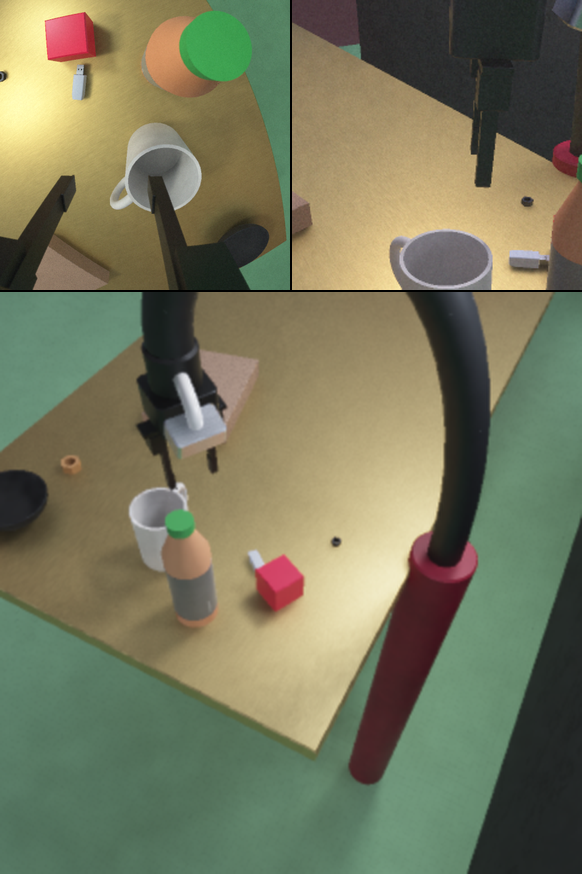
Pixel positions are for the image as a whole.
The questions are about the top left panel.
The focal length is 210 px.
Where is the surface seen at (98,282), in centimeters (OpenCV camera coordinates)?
(-8.0, 24.9, 31.0)

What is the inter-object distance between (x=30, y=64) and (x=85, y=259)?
0.33 m

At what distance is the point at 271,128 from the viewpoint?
1.14 metres

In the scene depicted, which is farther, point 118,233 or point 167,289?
point 167,289

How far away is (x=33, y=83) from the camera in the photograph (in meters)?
0.23

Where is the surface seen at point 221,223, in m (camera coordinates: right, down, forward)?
(0.131, 0.130, 0.314)

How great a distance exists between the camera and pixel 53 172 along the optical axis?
0.27m

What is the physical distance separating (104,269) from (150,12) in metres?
0.42

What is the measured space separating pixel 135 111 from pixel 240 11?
1119mm

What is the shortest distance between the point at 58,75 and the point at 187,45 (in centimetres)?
20.3

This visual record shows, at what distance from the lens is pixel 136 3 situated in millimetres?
206

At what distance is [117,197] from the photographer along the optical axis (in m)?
0.23

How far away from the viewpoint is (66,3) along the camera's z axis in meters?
0.20

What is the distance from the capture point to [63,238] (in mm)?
310

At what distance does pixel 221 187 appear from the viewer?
0.29 metres

